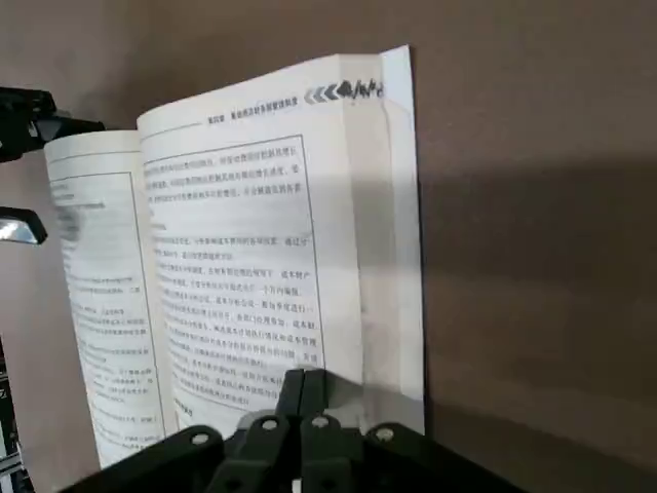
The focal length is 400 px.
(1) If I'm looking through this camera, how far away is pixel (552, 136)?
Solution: 0.096 m
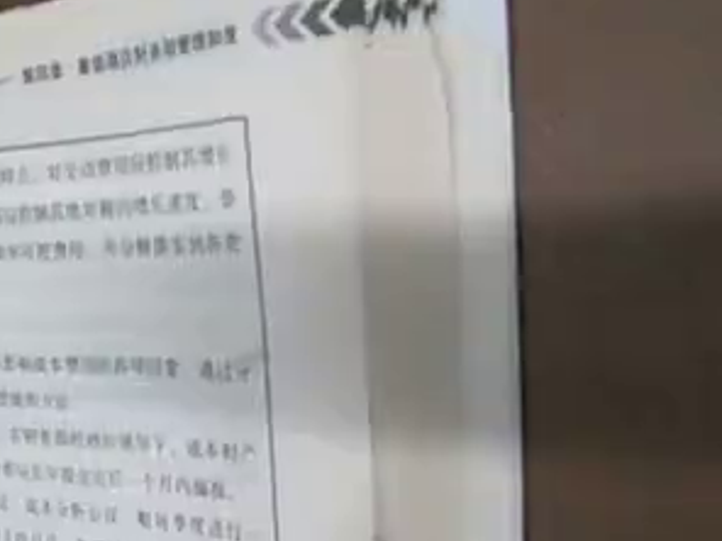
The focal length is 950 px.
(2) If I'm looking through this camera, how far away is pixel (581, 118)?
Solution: 0.120 m
